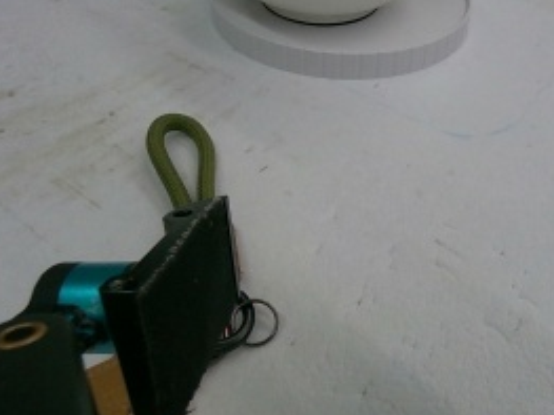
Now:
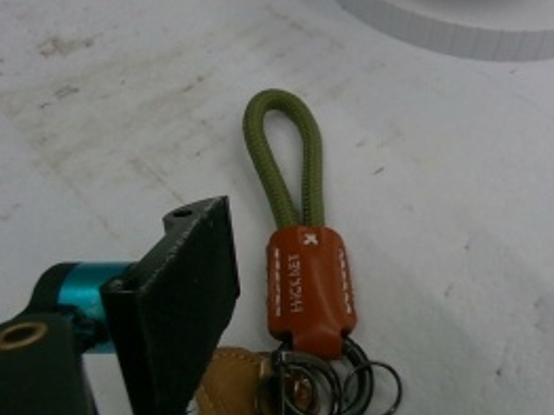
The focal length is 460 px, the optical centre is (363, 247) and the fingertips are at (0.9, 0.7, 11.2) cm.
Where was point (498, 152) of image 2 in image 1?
[361, 146]
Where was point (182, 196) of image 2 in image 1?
[99, 204]
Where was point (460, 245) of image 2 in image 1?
[330, 217]
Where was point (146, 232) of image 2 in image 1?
[68, 233]
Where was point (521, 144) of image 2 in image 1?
[380, 138]
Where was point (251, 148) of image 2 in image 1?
[155, 160]
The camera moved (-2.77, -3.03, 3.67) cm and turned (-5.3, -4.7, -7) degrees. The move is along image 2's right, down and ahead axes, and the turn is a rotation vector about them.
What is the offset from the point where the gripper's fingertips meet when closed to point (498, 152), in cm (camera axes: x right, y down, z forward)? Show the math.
In image 1: (361, 146)
Lens distortion: small
Corrected for the turn = (361, 146) rotated by (5.3, 4.7, 7) degrees = (415, 103)
Shift in x = 415 − 498 = -83 px
Pixels from centre = 415 − 363 = 52 px
Depth = (focal length × move right − pixels from centre × move ahead) ÷ shift = (460 × (-2.77) − 52 × 3.67) ÷ (-83) = (-1274.2 − 190.84) ÷ (-83) = -1465.04 ÷ (-83) = 17.7 cm
Right of the camera = (x − centre x) × depth ÷ focal length = (498 − 363) × 17.7 ÷ 460 = 5.2 cm
Down from the camera = (y − centre y) × depth ÷ focal length = (152 − 247) × 17.7 ÷ 460 = -3.7 cm
Offset = (right, down, depth) − fingertips = (5.2, -3.7, 17.7) − (0.9, 0.7, 11.2) = (4.3, -4.4, 6.5) cm
Between the fingers? no
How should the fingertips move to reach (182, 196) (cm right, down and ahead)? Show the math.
In image 1: (99, 204)
Lens distortion: small
Corrected for the turn = (99, 204) rotated by (5.3, 4.7, 7) degrees = (153, 134)
Shift in y = 134 − 196 = -62 px
Pixels from centre = 134 − 247 = -113 px
Depth = (focal length × move down − pixels from centre × move ahead) ÷ shift = (460 × (-3.03) − (-113) × 3.67) ÷ (-62) = (-1393.8 − (-414.71)) ÷ (-62) = -979.09 ÷ (-62) = 15.8 cm
Right of the camera = (x − centre x) × depth ÷ focal length = (182 − 363) × 15.8 ÷ 460 = -6.2 cm
Down from the camera = (y − centre y) × depth ÷ focal length = (196 − 247) × 15.8 ÷ 460 = -1.8 cm
Offset = (right, down, depth) − fingertips = (-6.2, -1.8, 15.8) − (0.9, 0.7, 11.2) = (-7.1, -2.5, 4.6) cm
Between the fingers? no
